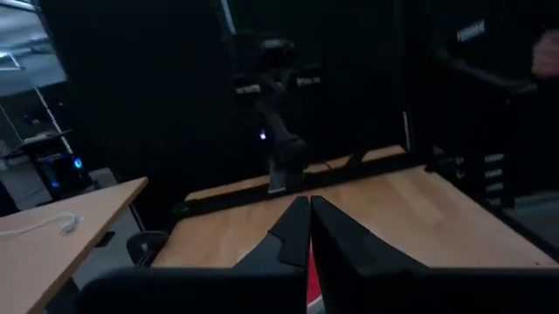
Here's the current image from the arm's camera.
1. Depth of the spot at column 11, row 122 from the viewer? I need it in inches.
81.6 inches
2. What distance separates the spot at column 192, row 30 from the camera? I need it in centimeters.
91.5 centimeters
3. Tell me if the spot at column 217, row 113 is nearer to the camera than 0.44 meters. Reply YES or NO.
NO
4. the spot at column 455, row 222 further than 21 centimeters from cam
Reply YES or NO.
YES
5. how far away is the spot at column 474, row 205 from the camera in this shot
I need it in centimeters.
52.2 centimeters
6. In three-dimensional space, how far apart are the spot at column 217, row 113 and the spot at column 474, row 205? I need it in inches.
31.7 inches
